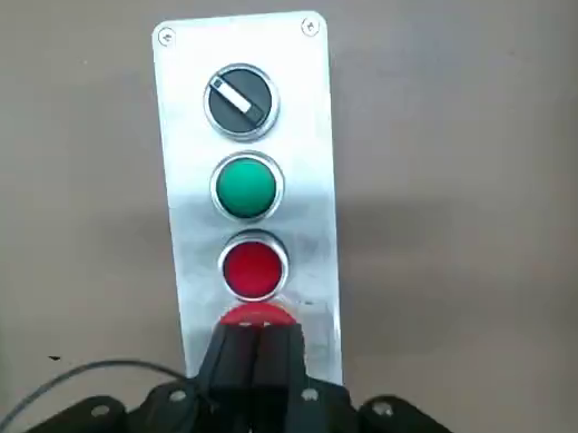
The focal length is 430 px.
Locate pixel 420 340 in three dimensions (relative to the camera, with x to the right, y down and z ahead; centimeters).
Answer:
(8.0, 7.5, 26.1)

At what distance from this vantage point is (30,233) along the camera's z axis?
0.838 ft

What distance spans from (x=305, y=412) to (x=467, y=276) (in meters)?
0.187

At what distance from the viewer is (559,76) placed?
0.776ft

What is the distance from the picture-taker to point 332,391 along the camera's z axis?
4.32 inches

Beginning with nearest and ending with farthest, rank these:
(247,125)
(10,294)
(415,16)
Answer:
(247,125) → (415,16) → (10,294)

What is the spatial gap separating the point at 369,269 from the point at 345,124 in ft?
0.282

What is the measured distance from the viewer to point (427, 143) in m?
0.243

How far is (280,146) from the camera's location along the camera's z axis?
177mm

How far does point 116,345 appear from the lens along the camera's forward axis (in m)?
0.266

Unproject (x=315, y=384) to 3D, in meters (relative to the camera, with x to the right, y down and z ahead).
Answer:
(0.007, 0.043, 0.111)

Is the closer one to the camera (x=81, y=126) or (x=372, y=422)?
(x=372, y=422)

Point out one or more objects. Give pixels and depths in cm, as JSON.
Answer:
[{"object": "white button box", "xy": [306, 197], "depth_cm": 18.1}, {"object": "black rotary knob", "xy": [238, 100], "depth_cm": 16.4}, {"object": "red emergency stop button", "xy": [256, 315], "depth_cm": 17.4}, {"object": "green button", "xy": [245, 186], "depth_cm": 17.2}, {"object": "smaller red button", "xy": [252, 269], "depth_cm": 17.5}]

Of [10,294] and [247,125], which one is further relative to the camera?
[10,294]

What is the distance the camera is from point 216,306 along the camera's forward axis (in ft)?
0.612

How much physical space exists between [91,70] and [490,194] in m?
0.237

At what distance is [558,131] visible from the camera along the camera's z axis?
0.241 meters

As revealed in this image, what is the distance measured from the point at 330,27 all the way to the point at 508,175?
13.1 centimetres
